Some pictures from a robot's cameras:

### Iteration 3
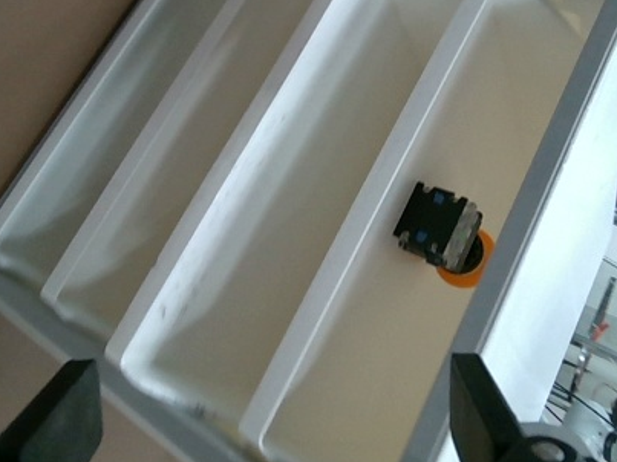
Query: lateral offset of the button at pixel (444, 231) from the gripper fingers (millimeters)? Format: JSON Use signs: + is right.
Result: {"right_mm": 73}
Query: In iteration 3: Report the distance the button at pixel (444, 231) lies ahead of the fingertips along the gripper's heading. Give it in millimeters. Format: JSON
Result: {"value_mm": 128}

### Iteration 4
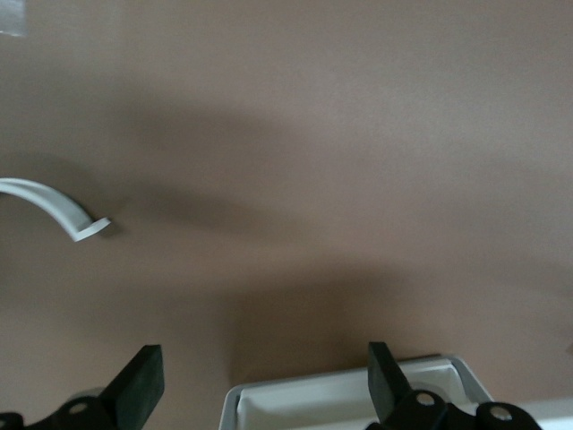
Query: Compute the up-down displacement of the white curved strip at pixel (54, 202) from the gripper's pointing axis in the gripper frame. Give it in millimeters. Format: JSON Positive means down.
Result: {"down_mm": -64}

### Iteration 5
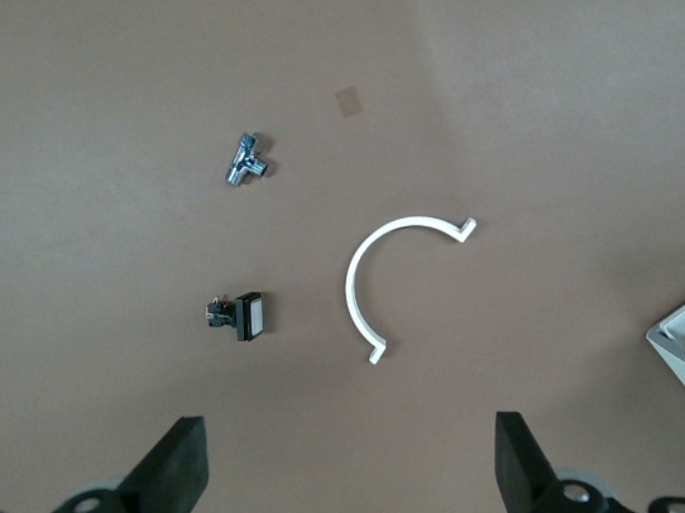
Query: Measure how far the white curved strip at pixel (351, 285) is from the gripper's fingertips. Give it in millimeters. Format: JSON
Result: {"value_mm": 390}
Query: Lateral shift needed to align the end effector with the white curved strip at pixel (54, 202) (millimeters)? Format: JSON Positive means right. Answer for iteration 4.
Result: {"right_mm": -215}
